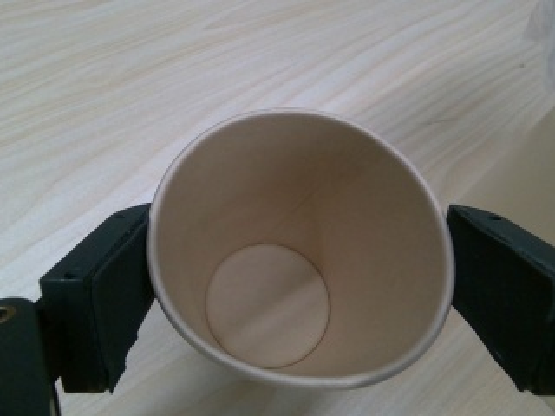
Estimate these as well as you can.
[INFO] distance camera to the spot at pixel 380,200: 4.2 in
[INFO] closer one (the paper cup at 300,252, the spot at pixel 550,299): the spot at pixel 550,299
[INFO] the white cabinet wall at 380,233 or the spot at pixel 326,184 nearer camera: white cabinet wall not found
